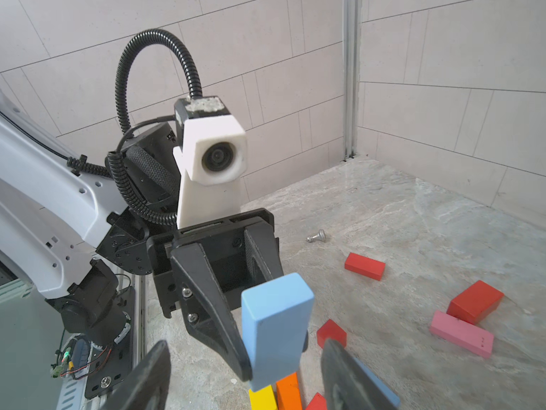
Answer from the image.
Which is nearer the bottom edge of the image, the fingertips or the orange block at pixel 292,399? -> The orange block at pixel 292,399.
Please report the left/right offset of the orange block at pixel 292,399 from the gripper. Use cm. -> Right by 5.8 cm.
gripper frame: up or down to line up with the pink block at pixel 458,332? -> Down.
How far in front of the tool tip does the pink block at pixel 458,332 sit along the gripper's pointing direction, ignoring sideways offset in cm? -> 15.8 cm.
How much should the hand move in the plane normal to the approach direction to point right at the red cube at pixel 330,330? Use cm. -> Right by 12.0 cm, down by 20.5 cm.
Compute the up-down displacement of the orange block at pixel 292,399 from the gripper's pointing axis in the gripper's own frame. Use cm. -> Down by 24.4 cm.
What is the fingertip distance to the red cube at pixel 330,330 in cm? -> 29.6 cm.
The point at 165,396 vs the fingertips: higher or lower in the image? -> Lower.
